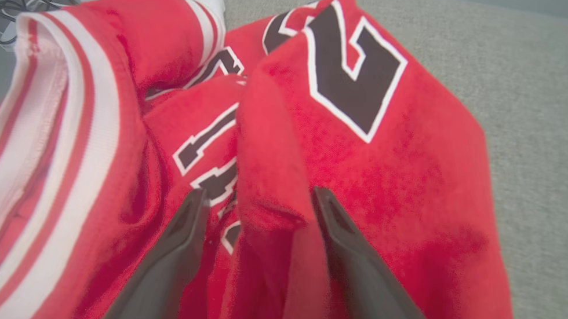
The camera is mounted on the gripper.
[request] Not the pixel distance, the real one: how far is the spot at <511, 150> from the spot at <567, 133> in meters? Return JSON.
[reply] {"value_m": 0.035}
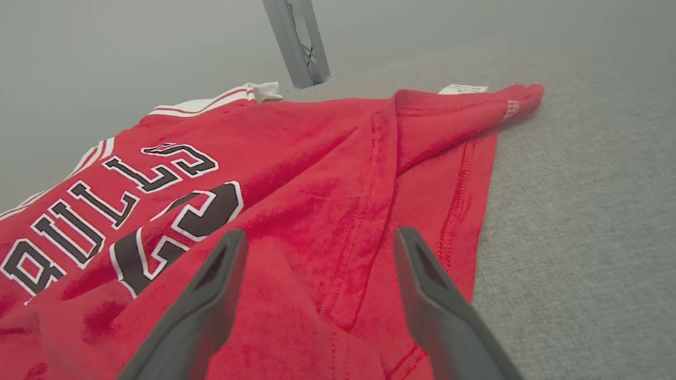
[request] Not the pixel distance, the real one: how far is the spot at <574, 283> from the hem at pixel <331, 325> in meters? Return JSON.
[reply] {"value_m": 0.100}
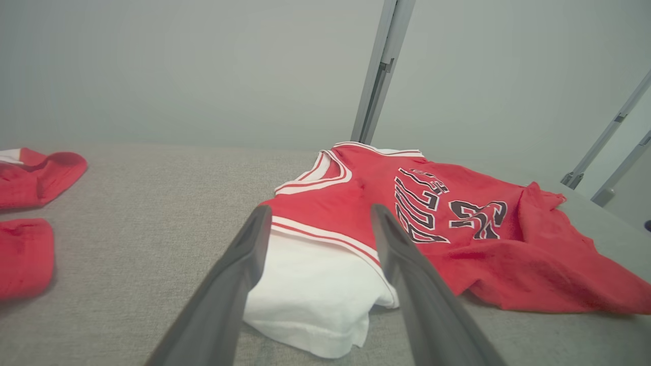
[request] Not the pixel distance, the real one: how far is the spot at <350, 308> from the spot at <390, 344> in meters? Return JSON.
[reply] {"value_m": 0.041}
